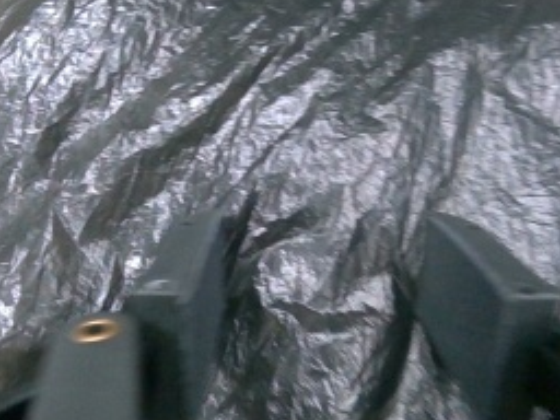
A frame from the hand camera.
1. Camera distance of the surface at <537, 12>? Tell me briefly.
Seen from the camera, the surface at <537, 12> lies at a depth of 16.9cm.
2. Camera distance of the surface at <25, 318>? Tell me briefly.
Seen from the camera, the surface at <25, 318> lies at a depth of 9.7cm.
3. Camera distance of the surface at <154, 156>? Tell me briefly.
Seen from the camera, the surface at <154, 156> lies at a depth of 12.7cm.
4. Camera distance of the surface at <388, 359>? Tell me briefly.
Seen from the camera, the surface at <388, 359> lies at a depth of 9.6cm.
